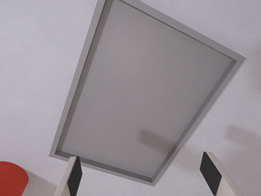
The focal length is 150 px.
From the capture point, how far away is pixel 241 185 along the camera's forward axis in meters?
0.238

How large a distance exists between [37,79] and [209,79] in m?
0.183

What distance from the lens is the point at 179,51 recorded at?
15.3 cm

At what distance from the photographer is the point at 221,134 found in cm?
19.9

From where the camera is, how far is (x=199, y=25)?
5.79 inches

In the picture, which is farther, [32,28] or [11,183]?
[11,183]

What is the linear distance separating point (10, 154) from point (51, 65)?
0.136 m

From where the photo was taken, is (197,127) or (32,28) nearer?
(32,28)

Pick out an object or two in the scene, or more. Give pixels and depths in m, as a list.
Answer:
- tray (139, 91): 0.168 m

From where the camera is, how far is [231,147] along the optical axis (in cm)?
20.8

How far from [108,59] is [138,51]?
0.030 m

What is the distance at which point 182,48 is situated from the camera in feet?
0.499

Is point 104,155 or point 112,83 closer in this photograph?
point 112,83

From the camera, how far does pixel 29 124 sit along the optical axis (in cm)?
18.3

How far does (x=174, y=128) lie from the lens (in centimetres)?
18.9

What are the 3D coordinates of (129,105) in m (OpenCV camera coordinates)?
(-0.002, 0.008, 0.174)

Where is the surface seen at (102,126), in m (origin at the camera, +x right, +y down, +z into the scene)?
(-0.033, 0.034, 0.184)

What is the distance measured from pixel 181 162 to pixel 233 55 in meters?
0.149
